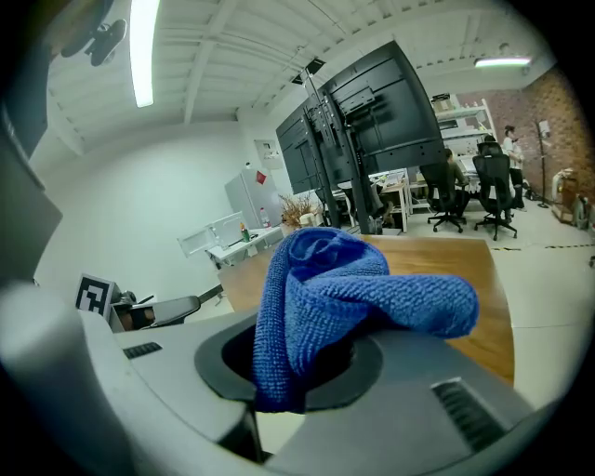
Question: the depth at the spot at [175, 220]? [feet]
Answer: 5.3 ft.

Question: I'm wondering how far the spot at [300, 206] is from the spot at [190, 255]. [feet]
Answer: 4.7 ft.

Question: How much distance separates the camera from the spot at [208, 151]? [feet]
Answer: 6.0 ft.

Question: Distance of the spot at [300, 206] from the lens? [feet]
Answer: 2.3 ft.

